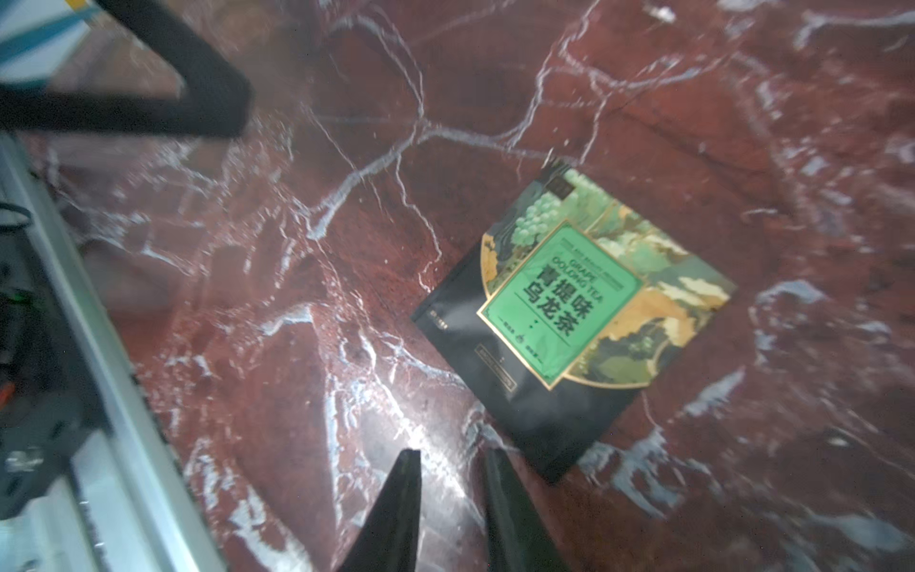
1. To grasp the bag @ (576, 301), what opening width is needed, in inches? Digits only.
4
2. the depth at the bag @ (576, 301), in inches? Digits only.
5
